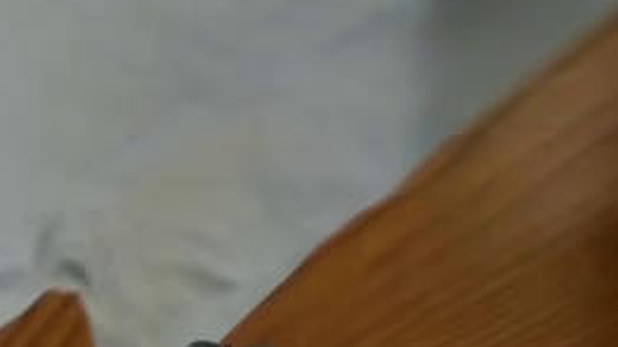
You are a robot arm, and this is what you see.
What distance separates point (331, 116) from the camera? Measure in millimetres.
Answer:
Approximately 185 millimetres
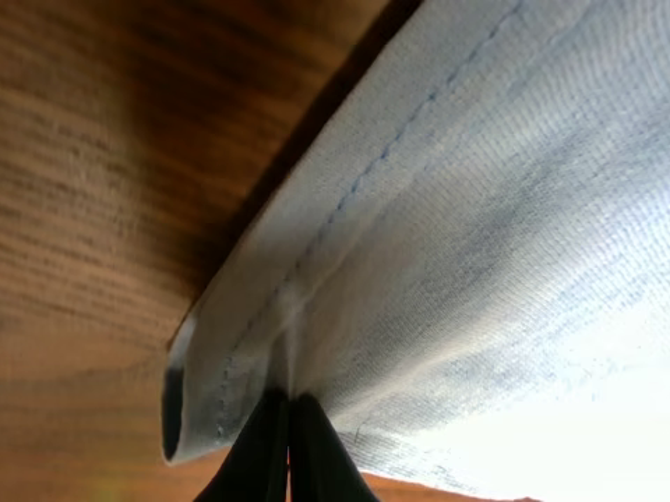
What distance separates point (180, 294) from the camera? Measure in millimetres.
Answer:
Approximately 76 millimetres
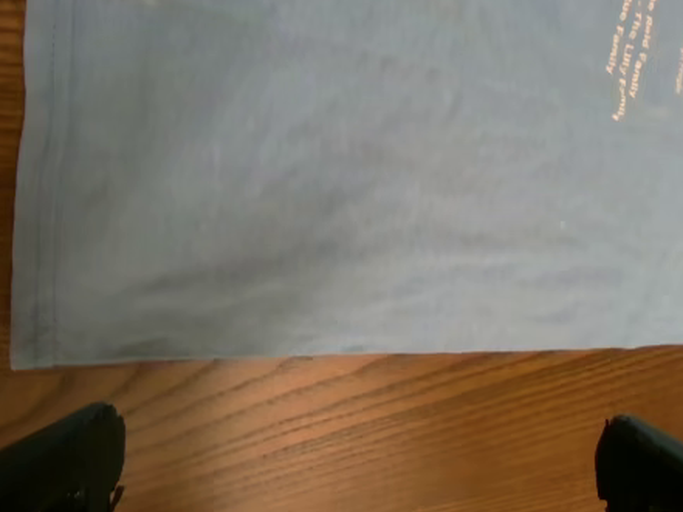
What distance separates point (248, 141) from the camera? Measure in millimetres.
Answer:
Approximately 211 millimetres
